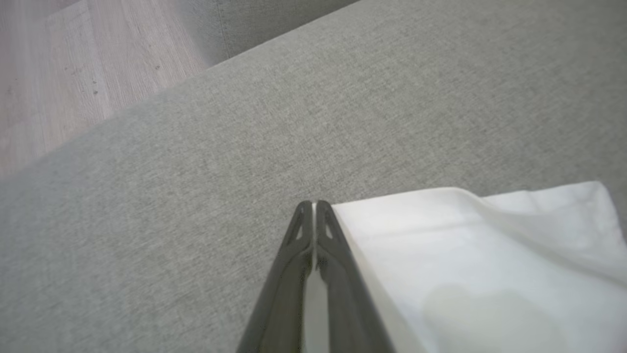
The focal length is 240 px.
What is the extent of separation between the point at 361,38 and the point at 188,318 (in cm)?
16.2

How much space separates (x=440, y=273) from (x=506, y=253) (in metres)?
0.026

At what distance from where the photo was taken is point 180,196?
113 mm

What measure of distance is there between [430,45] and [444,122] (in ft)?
0.157

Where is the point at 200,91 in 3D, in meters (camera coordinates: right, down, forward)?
(-0.068, -0.057, 0.142)

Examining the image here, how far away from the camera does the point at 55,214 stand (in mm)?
114

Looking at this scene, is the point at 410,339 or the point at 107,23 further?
the point at 107,23

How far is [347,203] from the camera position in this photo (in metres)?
0.101

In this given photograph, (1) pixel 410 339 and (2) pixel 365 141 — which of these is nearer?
(1) pixel 410 339

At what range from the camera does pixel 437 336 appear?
0.080 meters

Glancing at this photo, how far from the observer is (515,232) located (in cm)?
8.7

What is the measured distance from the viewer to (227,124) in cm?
12.7

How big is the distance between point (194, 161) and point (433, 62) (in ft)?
0.427

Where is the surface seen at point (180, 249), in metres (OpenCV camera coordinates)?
(-0.057, 0.027, 0.102)

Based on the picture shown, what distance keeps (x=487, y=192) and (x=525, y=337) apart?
0.171 ft

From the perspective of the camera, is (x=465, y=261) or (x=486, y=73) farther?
(x=486, y=73)

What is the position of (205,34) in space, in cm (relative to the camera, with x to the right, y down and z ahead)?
(-12.5, -17.7, 27.2)

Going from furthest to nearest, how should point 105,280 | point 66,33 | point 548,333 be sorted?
point 66,33
point 105,280
point 548,333

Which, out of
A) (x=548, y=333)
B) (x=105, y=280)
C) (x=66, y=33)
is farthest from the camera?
(x=66, y=33)

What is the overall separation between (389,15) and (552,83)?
91mm

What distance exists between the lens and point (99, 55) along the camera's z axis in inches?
22.35

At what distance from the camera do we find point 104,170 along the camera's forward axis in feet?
0.405

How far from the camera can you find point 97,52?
57.0cm
